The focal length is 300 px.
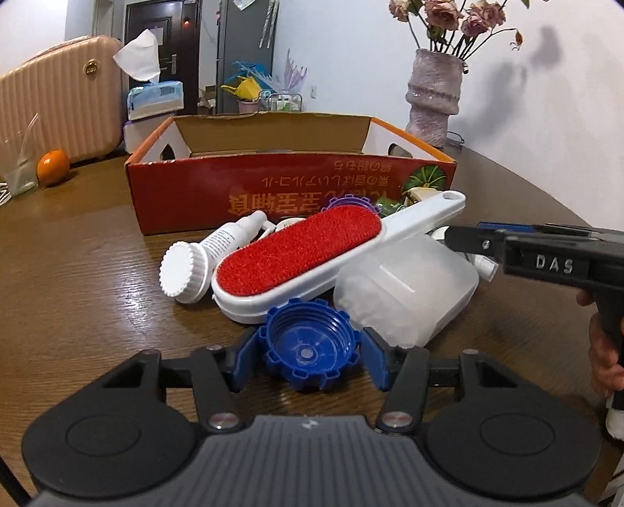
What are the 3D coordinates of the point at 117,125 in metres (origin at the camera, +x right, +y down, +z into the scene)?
(-0.341, -0.228, 0.401)

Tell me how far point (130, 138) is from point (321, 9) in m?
1.748

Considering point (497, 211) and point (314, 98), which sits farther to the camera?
point (314, 98)

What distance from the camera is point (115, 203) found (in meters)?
0.292

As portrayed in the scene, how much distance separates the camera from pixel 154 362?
0.083 metres

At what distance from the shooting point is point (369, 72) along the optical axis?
1.167 meters

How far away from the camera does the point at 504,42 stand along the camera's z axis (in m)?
0.508

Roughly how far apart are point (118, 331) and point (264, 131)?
0.355 meters

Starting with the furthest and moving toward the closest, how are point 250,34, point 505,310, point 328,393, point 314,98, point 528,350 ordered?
1. point 250,34
2. point 314,98
3. point 505,310
4. point 528,350
5. point 328,393

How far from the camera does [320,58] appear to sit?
1.588 meters

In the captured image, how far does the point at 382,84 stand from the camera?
3.624 ft

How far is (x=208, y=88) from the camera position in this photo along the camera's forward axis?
3556 mm

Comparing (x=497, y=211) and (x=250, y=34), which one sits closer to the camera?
(x=497, y=211)

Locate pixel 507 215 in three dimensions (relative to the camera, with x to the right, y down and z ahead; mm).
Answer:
(287, -57, 365)

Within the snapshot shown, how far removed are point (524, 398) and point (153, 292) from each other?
0.216 meters

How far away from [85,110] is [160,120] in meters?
0.148

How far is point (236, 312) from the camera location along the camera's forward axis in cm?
16.5

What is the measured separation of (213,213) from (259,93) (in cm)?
221.5

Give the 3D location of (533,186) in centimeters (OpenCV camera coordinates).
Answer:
(51.6, -16.0, 53.9)

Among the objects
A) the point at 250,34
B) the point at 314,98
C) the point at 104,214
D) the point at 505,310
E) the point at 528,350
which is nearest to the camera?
the point at 528,350

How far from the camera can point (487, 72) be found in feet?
1.981

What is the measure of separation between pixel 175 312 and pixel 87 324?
6.8 centimetres

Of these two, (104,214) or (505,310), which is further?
(104,214)
